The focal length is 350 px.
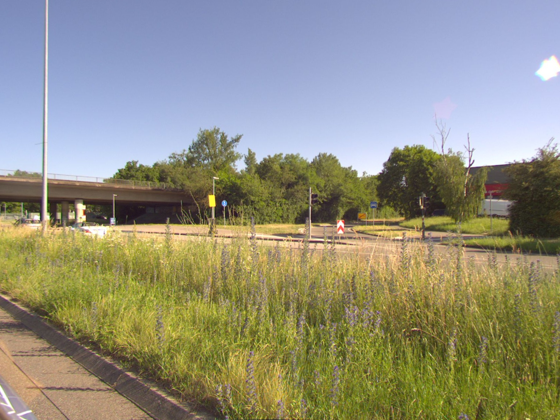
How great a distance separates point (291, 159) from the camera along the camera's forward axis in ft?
238

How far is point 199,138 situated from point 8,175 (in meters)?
27.7

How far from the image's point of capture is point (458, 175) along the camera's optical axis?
1303 inches

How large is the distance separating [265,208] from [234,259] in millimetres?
53841

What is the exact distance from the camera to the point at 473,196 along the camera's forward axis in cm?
3402

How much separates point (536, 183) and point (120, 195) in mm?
54644

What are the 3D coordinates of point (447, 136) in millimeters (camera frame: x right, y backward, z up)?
(16166, -34081, 6915)

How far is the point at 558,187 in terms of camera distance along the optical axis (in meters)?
22.4

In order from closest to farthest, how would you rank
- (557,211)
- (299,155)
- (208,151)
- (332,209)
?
1. (557,211)
2. (208,151)
3. (299,155)
4. (332,209)

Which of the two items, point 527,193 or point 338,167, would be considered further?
point 338,167

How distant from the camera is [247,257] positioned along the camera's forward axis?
579 cm

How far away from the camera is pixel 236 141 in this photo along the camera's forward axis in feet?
201

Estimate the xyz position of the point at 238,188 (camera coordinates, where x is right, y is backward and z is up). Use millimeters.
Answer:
(-6747, -57024, 3451)

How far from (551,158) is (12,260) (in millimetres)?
29073

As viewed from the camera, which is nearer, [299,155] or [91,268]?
[91,268]

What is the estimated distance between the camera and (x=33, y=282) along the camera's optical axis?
6.34 meters

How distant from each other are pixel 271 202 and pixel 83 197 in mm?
30109

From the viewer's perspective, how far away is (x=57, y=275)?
263 inches

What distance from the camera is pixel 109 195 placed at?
55.6 m

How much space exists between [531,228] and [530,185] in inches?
130

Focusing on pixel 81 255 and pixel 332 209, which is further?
pixel 332 209

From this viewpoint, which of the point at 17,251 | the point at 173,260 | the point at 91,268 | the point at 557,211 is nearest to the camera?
the point at 173,260

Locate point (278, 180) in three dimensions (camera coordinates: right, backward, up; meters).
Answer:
(-0.39, -68.45, 5.55)
